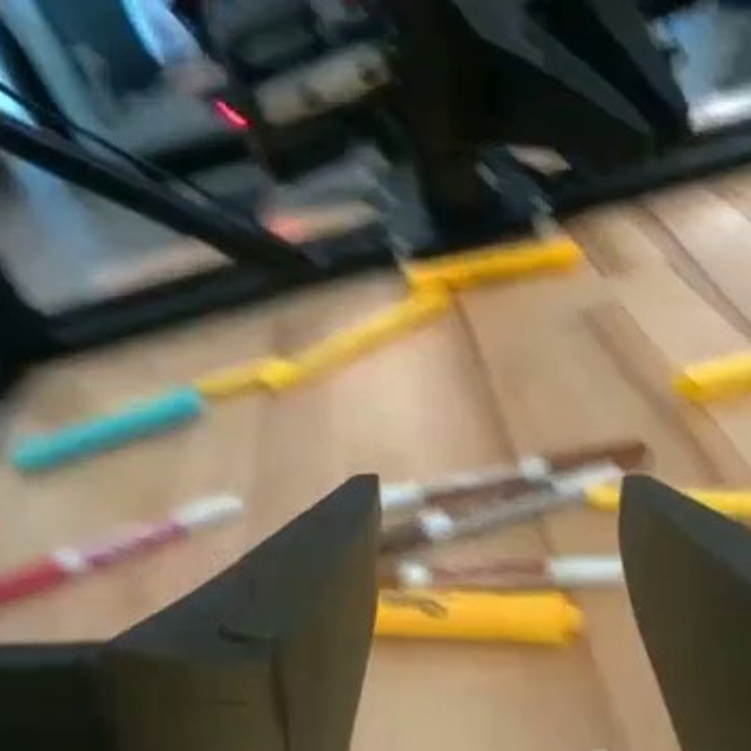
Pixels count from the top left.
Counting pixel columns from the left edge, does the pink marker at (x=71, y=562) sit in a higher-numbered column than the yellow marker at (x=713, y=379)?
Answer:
No.
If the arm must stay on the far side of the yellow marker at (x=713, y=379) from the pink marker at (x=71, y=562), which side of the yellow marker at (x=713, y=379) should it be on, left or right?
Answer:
Right.
